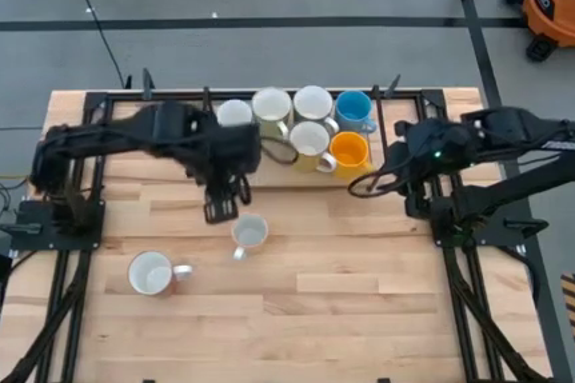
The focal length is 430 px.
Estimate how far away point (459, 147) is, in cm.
63.5
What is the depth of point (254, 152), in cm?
60.9
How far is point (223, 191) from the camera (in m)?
0.725
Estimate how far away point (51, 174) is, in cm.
65.3
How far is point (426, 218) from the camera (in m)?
0.723
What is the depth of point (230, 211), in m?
0.687
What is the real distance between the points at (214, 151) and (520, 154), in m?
0.446
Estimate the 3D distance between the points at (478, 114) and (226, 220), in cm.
42.9
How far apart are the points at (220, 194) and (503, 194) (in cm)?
57.5
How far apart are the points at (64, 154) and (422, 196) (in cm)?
57.8
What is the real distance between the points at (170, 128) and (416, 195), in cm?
42.8
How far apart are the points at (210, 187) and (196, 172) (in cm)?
6.5
